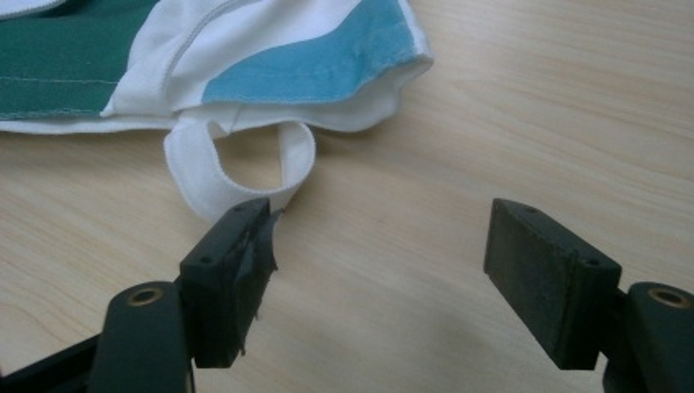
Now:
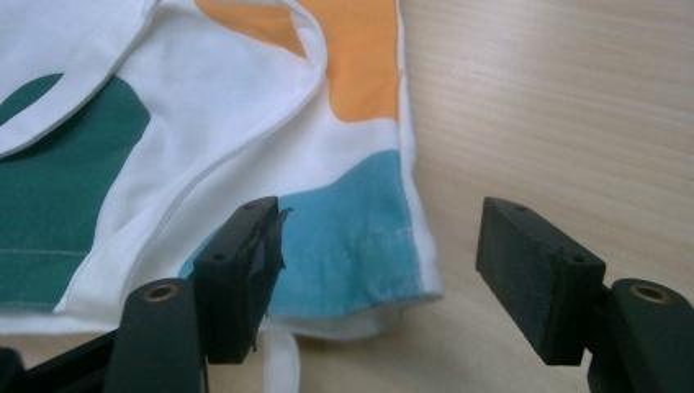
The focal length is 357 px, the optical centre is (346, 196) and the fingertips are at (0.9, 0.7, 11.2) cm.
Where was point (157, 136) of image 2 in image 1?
[175, 1]
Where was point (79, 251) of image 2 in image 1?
[113, 80]
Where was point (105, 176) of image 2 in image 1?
[133, 21]
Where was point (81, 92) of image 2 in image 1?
out of view
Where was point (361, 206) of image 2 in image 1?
[363, 27]
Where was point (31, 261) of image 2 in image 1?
[72, 86]
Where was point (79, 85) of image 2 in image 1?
out of view
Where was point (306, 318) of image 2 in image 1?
[318, 104]
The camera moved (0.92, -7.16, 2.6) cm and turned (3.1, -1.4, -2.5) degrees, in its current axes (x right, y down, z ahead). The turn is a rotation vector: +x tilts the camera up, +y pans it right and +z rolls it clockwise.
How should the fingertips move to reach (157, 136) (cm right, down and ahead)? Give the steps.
Match in image 1: (175, 1)
Lens distortion: small
Without the rotation = (175, 1) rotated by (-3.1, 1.4, 2.5) degrees = (198, 21)
Shift in y = 21 − 136 = -115 px
Pixels from centre = 21 − 196 = -175 px
Depth = (focal length × move down − pixels from centre × move ahead) ÷ shift = (357 × (-7.16) − (-175) × 2.6) ÷ (-115) = (-2556.12 − (-455)) ÷ (-115) = -2101.12 ÷ (-115) = 18.3 cm
Right of the camera = (x − centre x) × depth ÷ focal length = (157 − 346) × 18.3 ÷ 357 = -9.7 cm
Down from the camera = (y − centre y) × depth ÷ focal length = (136 − 196) × 18.3 ÷ 357 = -3.1 cm
Offset = (right, down, depth) − fingertips = (-9.7, -3.1, 18.3) − (0.9, 0.7, 11.2) = (-10.6, -3.8, 7.1) cm
Between the fingers? no
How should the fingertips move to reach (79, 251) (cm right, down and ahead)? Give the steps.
Match in image 1: (113, 80)
Lens distortion: small
Without the rotation = (113, 80) rotated by (-3.1, 1.4, 2.5) degrees = (134, 93)
Shift in y = 93 − 251 = -158 px
Pixels from centre = 93 − 196 = -103 px
Depth = (focal length × move down − pixels from centre × move ahead) ÷ shift = (357 × (-7.16) − (-103) × 2.6) ÷ (-158) = (-2556.12 − (-267.8)) ÷ (-158) = -2288.32 ÷ (-158) = 14.5 cm
Right of the camera ≈ -11.0 cm
Down from the camera ≈ 2.3 cm
Offset = (right, down, depth) − fingertips = (-11.0, 2.3, 14.5) − (0.9, 0.7, 11.2) = (-11.9, 1.6, 3.3) cm
Between the fingers? no
